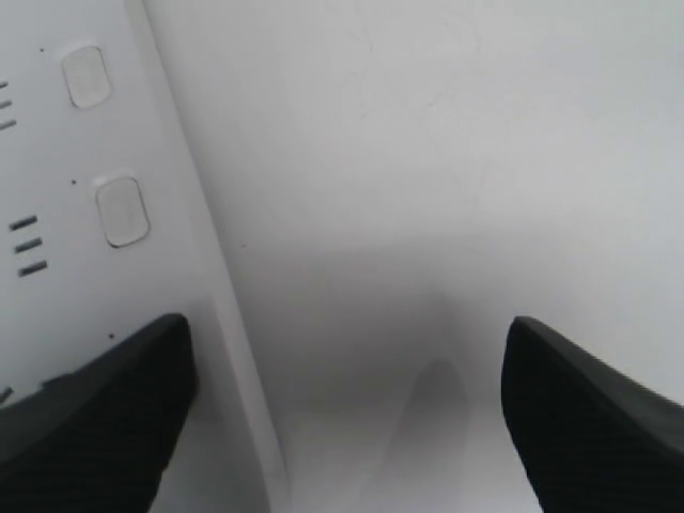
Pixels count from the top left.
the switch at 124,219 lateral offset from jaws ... left 6 cm
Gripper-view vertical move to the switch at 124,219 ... up
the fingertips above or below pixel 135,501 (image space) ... above
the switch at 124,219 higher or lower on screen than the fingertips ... higher
